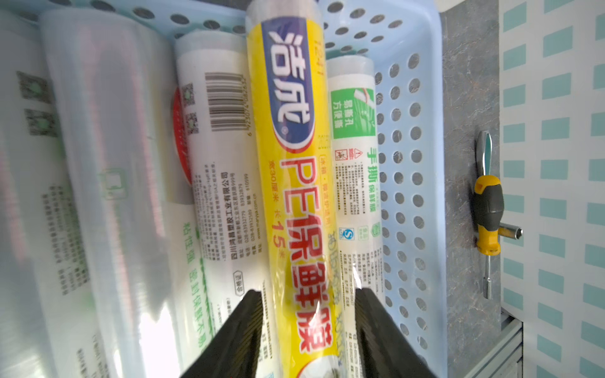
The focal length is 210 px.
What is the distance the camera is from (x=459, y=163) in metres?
0.290

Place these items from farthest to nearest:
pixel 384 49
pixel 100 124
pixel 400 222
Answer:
pixel 400 222 → pixel 384 49 → pixel 100 124

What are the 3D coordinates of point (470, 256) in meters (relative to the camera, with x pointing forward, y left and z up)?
(0.318, -0.250, -0.102)

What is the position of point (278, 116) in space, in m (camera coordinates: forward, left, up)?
(0.098, 0.012, 0.029)

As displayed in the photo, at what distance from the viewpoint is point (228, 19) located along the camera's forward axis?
4.06 inches

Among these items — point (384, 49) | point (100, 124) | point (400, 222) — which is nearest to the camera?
point (100, 124)

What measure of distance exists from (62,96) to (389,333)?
153 mm

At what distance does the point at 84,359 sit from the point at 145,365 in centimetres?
2.5

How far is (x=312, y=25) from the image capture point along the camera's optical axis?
0.098 metres

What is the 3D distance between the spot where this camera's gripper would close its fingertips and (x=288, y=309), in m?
0.016

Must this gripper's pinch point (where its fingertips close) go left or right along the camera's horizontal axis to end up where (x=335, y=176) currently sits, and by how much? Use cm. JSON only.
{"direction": "right", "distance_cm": 2.3}

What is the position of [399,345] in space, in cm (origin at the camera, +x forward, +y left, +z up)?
(6.4, -2.9, -4.6)

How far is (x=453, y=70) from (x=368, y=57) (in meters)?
0.200

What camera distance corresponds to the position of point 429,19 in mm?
124

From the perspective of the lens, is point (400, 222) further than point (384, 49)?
Yes

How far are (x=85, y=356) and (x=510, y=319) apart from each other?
2.080 feet

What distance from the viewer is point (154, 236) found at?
104mm

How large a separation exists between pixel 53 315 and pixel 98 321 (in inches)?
0.63

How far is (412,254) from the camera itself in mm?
167

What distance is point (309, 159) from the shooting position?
99 millimetres

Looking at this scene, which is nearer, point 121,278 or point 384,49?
point 121,278

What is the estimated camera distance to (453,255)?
298mm

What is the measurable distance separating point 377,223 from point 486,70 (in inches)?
12.50

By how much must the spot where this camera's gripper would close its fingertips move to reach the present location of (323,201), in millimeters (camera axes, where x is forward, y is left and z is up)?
(7, -9, 42)

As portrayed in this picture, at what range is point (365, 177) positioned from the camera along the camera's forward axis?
0.155 metres

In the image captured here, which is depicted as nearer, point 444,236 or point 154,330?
point 154,330

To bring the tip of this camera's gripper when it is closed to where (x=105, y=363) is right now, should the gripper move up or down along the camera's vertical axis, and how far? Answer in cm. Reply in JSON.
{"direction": "down", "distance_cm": 3.0}
